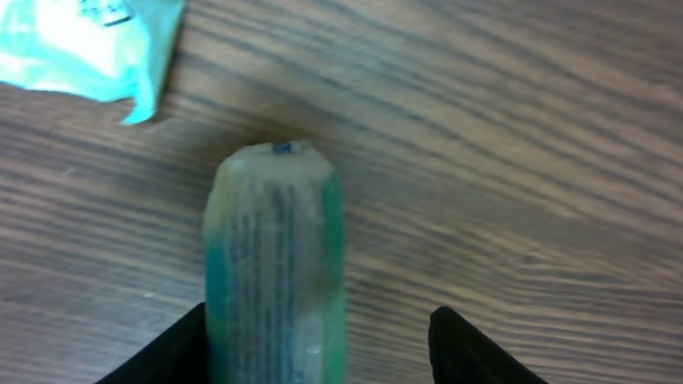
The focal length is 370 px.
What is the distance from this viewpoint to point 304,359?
0.074 meters

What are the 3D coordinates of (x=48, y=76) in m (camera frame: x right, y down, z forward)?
(-0.080, -0.031, 0.097)

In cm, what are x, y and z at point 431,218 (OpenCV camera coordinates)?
(3.1, 0.9, 12.7)

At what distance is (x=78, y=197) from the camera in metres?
0.110

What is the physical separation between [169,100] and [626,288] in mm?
180

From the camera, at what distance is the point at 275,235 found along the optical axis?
0.072 meters

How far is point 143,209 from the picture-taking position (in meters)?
0.113

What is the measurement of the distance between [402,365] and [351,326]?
26 millimetres

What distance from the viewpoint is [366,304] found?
0.129 metres

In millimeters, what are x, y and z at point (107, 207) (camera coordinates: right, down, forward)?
(-73, 5, 111)

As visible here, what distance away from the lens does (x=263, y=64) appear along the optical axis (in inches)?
4.40

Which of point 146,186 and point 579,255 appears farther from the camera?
point 579,255

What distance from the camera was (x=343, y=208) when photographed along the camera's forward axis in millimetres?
123

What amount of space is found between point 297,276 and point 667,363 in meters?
0.172

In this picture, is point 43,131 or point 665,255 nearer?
point 43,131

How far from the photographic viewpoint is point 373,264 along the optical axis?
127mm

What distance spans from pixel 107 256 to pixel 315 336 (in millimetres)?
79

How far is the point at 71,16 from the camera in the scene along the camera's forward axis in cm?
8.3

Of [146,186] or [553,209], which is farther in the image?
[553,209]

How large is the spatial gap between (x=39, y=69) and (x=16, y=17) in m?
0.015

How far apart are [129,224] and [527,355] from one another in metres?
0.152
